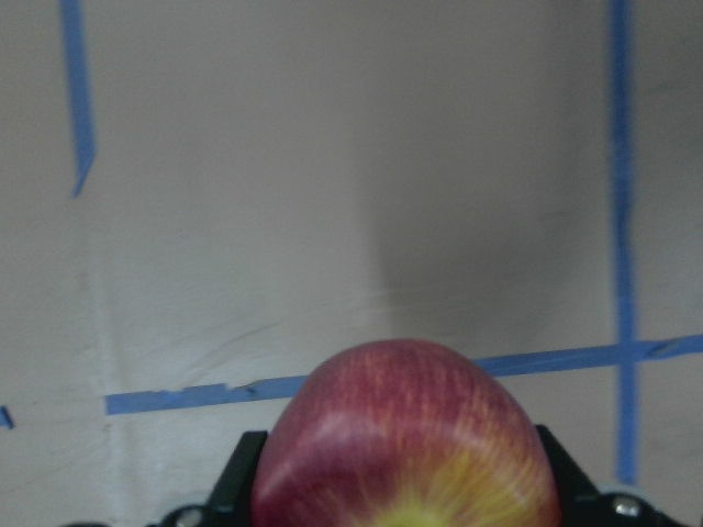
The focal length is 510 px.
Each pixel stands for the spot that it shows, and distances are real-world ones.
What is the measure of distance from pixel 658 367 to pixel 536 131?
0.127 metres

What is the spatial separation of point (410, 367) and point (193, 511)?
61 millimetres

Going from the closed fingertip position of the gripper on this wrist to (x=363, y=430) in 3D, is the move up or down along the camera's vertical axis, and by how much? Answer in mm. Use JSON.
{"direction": "up", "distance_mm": 18}

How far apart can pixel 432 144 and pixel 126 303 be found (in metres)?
0.161

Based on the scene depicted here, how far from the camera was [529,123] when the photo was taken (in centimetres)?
23.2

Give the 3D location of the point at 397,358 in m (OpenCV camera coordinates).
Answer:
(0.012, 0.026, 0.139)

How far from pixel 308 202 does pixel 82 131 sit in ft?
0.354

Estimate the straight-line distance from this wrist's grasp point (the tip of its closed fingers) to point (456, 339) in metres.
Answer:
0.093

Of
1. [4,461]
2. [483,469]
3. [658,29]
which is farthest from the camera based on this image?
[4,461]

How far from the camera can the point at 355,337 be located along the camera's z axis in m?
0.243

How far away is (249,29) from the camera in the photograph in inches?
8.97

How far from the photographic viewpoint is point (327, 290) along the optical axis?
24.1cm

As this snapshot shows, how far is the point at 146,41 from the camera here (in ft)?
0.750

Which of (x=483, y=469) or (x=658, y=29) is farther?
(x=658, y=29)

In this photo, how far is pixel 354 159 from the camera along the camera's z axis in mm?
234

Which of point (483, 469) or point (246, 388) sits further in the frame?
point (246, 388)

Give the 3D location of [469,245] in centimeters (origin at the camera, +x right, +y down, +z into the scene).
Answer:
(5.4, -0.8, 23.8)

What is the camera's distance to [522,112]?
23.2cm

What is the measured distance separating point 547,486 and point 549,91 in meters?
0.175

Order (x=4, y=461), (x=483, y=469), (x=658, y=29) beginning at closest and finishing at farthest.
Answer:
(x=483, y=469), (x=658, y=29), (x=4, y=461)

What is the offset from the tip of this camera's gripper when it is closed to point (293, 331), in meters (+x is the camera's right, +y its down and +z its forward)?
(-0.040, -0.026, 0.083)

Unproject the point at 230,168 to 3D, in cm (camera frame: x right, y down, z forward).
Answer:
(-5.7, -4.4, 23.5)

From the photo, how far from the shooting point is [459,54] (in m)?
0.229

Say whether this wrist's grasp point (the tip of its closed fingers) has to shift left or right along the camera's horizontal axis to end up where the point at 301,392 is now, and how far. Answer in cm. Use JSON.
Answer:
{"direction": "left", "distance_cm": 2.6}

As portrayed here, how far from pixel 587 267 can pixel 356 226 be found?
11.0cm

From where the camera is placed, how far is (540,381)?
245 mm

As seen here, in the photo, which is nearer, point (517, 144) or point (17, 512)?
point (517, 144)
